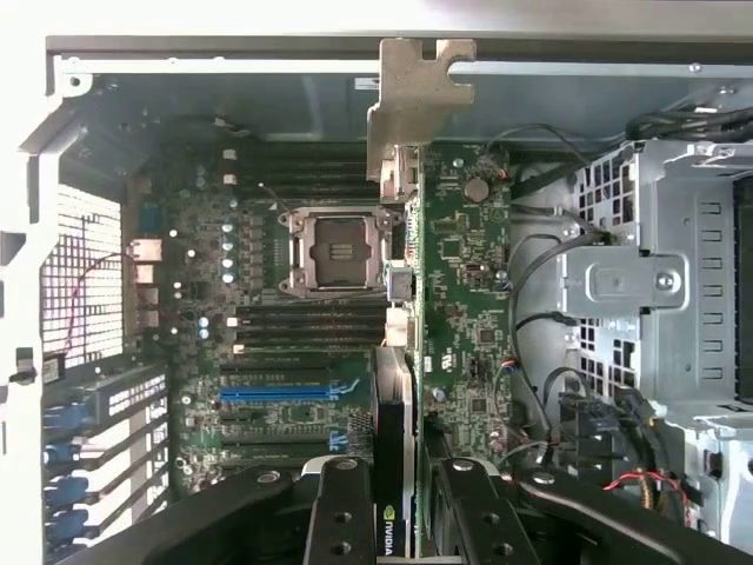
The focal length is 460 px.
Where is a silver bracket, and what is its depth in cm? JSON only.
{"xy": [610, 281], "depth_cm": 31.3}
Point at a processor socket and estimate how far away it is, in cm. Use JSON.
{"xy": [341, 244], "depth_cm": 38.4}
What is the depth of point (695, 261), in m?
0.315
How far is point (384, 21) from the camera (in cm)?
24.4
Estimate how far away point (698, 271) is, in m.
0.315
